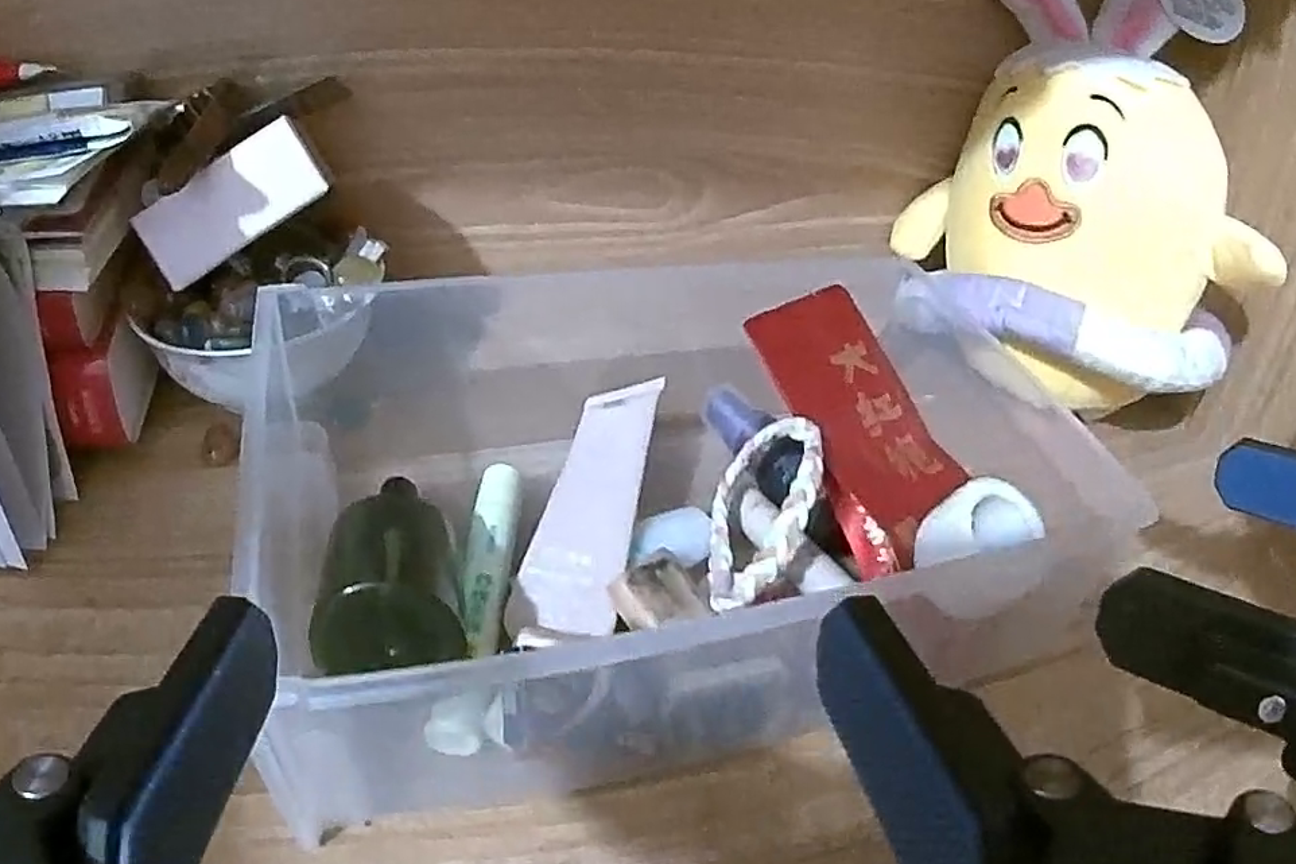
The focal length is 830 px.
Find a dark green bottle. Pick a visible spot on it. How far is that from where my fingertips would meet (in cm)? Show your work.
Where the fingertips would meet: pixel (545, 605), depth ≈ 13.1 cm
Dark green bottle: pixel (387, 599), depth ≈ 20.6 cm
Forward = object depth - fingertip depth = 20.6 - 13.1 = 7.5 cm
Right of the fingertips ≈ -4.1 cm
Down from the fingertips ≈ 1.9 cm
Distance = √(forward² + right² + down²) = √(7.5² + (-4.1)² + 1.9²) = 8.8 cm
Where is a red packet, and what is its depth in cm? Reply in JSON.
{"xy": [829, 367], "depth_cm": 27.2}
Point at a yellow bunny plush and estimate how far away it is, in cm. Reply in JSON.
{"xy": [1083, 221], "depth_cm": 29.8}
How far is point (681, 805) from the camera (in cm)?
20.9
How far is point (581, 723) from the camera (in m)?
0.18
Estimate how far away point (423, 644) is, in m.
0.20
